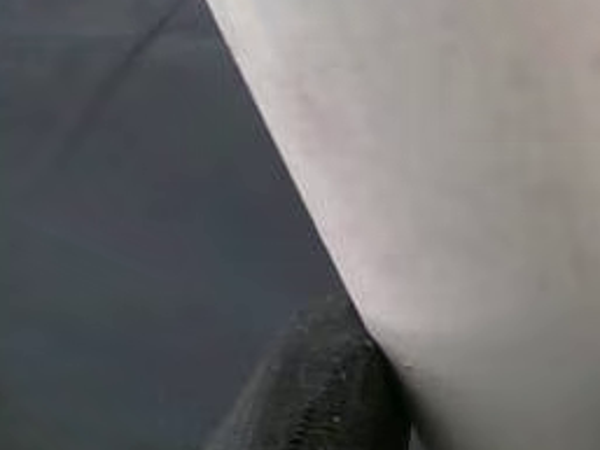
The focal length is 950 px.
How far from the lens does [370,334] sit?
0.080 metres

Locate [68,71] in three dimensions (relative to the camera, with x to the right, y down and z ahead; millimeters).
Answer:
(-98, -67, 427)

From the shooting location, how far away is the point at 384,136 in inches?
2.41

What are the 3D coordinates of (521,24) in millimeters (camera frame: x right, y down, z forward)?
(14, -12, 56)

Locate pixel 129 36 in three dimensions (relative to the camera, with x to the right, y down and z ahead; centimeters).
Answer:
(-7.4, -8.5, 43.3)

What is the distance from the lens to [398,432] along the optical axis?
0.268ft

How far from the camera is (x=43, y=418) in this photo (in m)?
0.280

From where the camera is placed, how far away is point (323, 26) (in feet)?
0.192

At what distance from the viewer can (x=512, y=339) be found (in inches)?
2.75

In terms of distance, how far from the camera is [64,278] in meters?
0.323

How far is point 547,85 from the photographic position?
0.058 meters

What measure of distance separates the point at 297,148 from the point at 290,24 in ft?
0.034

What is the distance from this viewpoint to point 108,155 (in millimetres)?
372

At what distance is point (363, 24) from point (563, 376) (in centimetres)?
3.3
